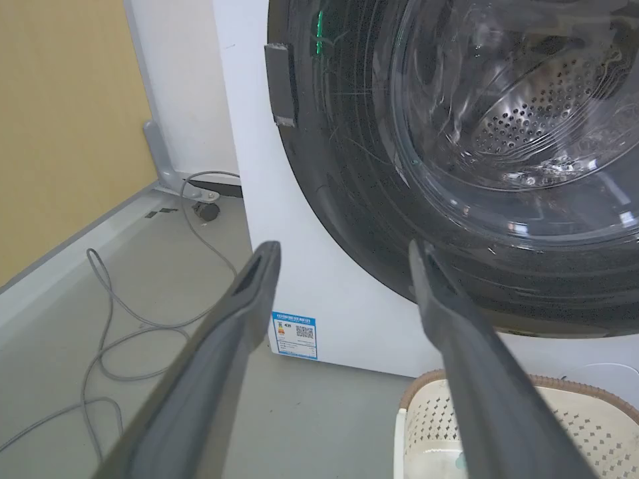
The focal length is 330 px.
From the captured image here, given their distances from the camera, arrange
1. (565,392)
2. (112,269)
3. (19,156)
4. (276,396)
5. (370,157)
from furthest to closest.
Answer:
(112,269) → (19,156) → (276,396) → (565,392) → (370,157)

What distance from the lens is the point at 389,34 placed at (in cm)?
25.9

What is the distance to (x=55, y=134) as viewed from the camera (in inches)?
28.72

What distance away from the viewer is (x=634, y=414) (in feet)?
1.098

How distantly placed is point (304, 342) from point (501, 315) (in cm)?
30.7

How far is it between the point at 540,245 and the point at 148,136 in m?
1.006

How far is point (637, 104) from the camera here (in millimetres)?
264

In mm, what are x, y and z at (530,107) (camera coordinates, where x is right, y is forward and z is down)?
(207, 295, -130)

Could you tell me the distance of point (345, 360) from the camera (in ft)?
1.770

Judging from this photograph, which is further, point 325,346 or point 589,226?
point 325,346

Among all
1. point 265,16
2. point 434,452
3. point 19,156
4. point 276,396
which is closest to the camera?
point 265,16

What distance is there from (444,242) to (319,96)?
7.69 inches

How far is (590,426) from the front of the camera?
375 mm

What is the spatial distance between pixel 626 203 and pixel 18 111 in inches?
38.81

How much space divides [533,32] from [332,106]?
0.188 m

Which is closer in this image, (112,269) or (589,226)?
(589,226)

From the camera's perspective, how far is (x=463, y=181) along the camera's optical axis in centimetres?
34.2

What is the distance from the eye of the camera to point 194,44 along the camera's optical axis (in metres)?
0.863

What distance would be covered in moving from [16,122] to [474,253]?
2.796ft

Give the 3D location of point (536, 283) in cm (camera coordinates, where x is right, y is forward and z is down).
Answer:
(22.7, 32.2, 4.7)

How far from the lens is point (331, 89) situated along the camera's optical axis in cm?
26.5

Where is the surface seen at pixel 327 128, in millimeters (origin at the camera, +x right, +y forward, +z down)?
(6, 281, -96)

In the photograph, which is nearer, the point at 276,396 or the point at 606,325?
the point at 606,325
